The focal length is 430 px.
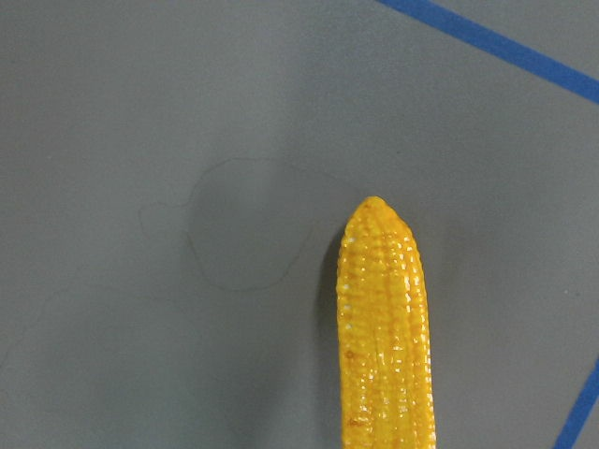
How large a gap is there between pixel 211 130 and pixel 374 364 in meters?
0.131

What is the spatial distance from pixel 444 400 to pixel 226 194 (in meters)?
0.153

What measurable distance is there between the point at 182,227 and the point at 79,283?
59 mm

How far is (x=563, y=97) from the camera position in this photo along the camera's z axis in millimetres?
210

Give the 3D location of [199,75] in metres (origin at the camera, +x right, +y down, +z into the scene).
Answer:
(-0.047, -0.071, 0.207)

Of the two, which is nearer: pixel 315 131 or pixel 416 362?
pixel 416 362

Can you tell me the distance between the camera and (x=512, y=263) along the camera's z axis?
0.712 feet

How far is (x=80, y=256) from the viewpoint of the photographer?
21.5 cm

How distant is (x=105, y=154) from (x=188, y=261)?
0.065 metres

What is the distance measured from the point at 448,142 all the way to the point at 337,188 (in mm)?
59

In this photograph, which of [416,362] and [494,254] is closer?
[416,362]

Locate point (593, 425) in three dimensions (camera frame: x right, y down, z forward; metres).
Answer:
(0.155, 0.106, 0.226)

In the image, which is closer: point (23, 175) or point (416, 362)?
point (416, 362)

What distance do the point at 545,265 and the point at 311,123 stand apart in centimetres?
13.7

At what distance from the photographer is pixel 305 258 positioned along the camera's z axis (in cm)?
21.6

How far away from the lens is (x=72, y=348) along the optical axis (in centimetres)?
21.9

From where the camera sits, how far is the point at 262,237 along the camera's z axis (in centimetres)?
21.5

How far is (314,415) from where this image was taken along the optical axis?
0.223m

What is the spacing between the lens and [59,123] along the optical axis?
208 mm

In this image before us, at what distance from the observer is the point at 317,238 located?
215mm

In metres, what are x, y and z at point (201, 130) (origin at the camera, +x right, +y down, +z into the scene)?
(-0.047, -0.045, 0.210)
